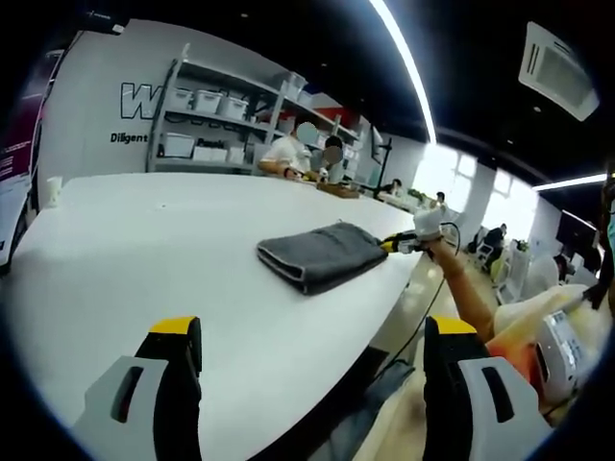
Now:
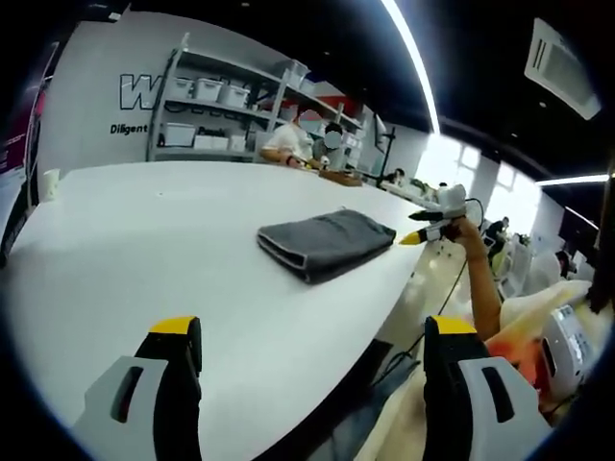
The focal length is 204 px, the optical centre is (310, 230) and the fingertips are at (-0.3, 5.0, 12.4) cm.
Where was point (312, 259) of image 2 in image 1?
[310, 272]
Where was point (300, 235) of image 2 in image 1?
[298, 248]
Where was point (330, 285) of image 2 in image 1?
[326, 296]
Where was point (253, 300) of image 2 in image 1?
[253, 309]
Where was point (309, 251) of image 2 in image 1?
[307, 263]
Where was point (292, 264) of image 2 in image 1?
[291, 276]
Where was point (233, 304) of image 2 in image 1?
[234, 314]
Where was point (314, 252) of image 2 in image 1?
[312, 264]
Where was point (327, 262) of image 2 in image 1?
[324, 274]
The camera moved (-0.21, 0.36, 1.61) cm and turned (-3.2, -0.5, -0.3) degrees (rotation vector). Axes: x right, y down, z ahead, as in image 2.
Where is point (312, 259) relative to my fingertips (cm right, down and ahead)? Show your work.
Match in image 1: (310, 272)
Lens distortion: small
With the camera's turn undone = (310, 272) rotated by (3.2, 0.5, 0.3) degrees = (312, 260)
Shift in y = 260 - 259 = 1 px, too small to triangulate
Depth ≈ 30.9 cm
Right of the camera = (x - centre x) * depth / focal length = (312 - 310) * 30.9 / 204 = 0.3 cm
Down from the camera = (y - centre y) * depth / focal length = (259 - 230) * 30.9 / 204 = 4.4 cm
From the fingertips = (right, down, depth) - fingertips = (0.3, 4.4, 30.9) - (-0.3, 5.0, 12.4) = (0.6, -0.6, 18.5) cm
If I closed now, would that point be between the fingertips? no
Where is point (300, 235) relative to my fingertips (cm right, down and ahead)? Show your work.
Match in image 1: (298, 248)
Lens distortion: small
With the camera's turn undone = (298, 248) rotated by (3.2, 0.5, 0.3) degrees = (300, 236)
Shift in y = 236 - 235 = 1 px, too small to triangulate
Depth ≈ 38.9 cm
Right of the camera = (x - centre x) * depth / focal length = (300 - 310) * 38.9 / 204 = -1.9 cm
Down from the camera = (y - centre y) * depth / focal length = (235 - 230) * 38.9 / 204 = 1.0 cm
From the fingertips = (right, down, depth) - fingertips = (-1.9, 1.0, 38.9) - (-0.3, 5.0, 12.4) = (-1.6, -4.0, 26.5) cm
If I closed now, would that point be between the fingertips? no
